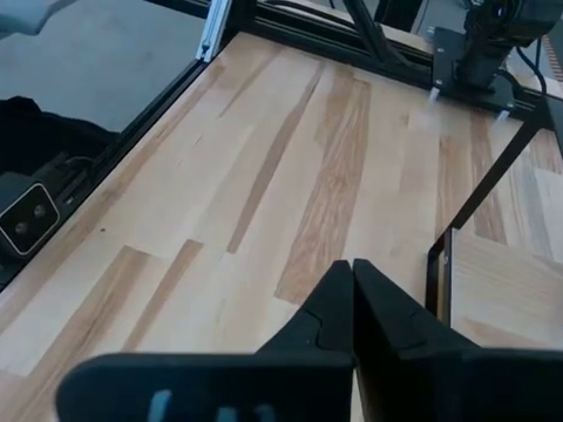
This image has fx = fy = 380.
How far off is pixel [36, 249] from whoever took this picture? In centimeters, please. The estimated depth of pixel [36, 249] from the camera is 31.0 centimeters.
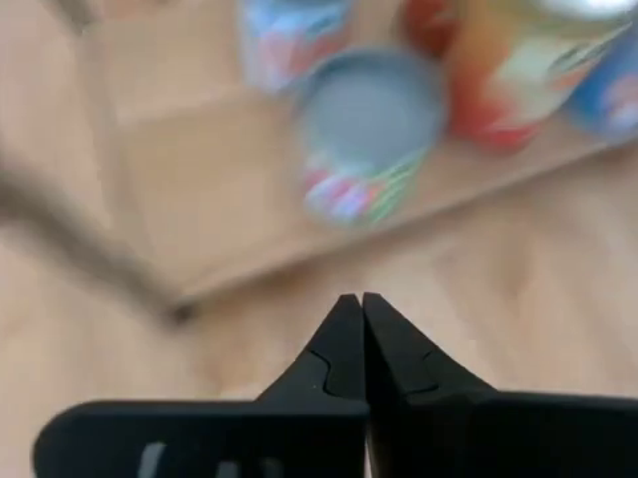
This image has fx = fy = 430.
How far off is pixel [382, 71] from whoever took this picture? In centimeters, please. The estimated depth of pixel [382, 71] from the camera is 20.4 centimeters.
